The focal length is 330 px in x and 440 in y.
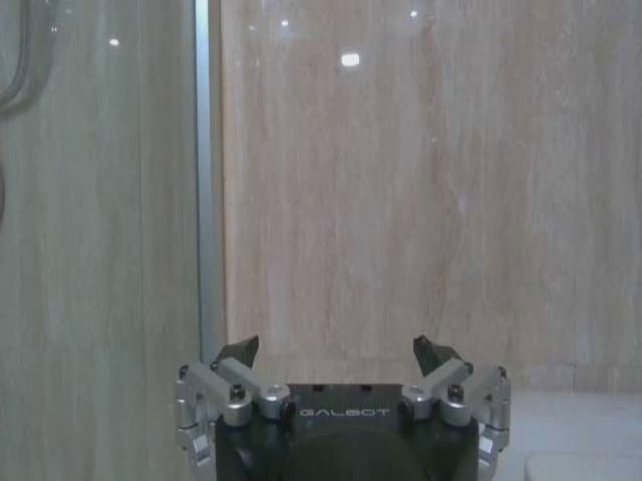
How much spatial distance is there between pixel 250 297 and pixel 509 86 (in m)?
0.47

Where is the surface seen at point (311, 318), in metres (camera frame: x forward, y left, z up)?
(0.529, 0.022, -0.081)

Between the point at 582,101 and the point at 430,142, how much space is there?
0.707ft

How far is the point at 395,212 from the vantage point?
50.5 cm

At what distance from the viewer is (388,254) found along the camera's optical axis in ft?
1.67

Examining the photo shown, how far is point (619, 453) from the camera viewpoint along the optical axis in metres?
0.33

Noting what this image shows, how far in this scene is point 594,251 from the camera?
0.47 meters

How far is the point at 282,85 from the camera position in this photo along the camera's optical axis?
528 millimetres

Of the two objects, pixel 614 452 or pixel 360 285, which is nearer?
pixel 614 452

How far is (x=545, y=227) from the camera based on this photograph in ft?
1.56

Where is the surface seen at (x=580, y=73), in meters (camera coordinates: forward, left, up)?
(0.458, -0.368, 0.194)

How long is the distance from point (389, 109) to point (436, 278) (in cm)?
20.9

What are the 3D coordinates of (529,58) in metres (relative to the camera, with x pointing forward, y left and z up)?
(0.466, -0.299, 0.213)

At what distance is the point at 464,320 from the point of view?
0.50m

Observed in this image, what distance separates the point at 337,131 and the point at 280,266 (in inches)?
7.37

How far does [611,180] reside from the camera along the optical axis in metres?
0.46

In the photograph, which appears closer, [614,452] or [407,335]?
[614,452]

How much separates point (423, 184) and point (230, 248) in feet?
1.04

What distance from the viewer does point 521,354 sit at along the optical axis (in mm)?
489

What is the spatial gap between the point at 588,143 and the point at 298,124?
1.412 ft
